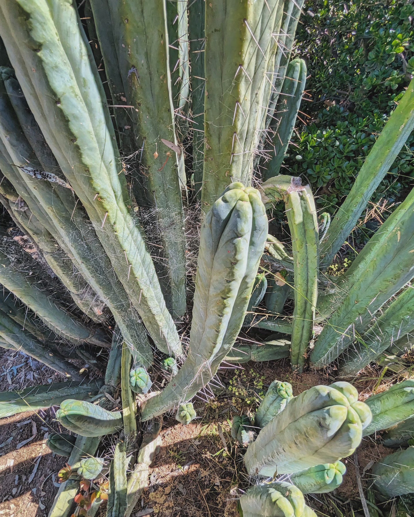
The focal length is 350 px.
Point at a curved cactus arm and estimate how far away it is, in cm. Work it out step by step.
Position in the image: (216, 298)
Opposite edges: (172, 408), (251, 188)
Span in the image = √((251 - 172)² + (408 - 188)²) = 234 px
Real span ≈ 42.0 cm
Distance = focal length · real span / span in the image = 350 · 42.0 / 234 = 62.8 cm
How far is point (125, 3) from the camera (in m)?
0.599
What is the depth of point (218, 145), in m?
0.815
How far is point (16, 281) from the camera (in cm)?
95.4
